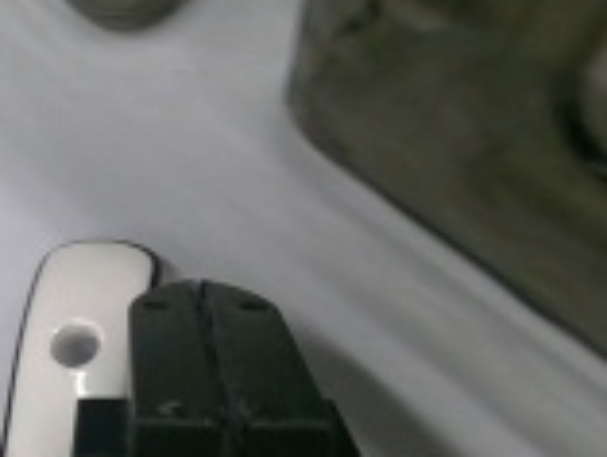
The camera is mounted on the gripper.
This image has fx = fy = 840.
The spot at (477, 40) lies at roughly 3.7 inches from the camera.
Depth-wise, of the spot at (160, 187) and the spot at (547, 168), the nearer is the spot at (547, 168).
From the viewpoint of this photo, the spot at (44, 431) is 3.3 inches away.
From the look of it, the spot at (110, 17) is 5.3 inches from the camera.
From where the picture was taken, the spot at (133, 118) is about 5.1 inches away.
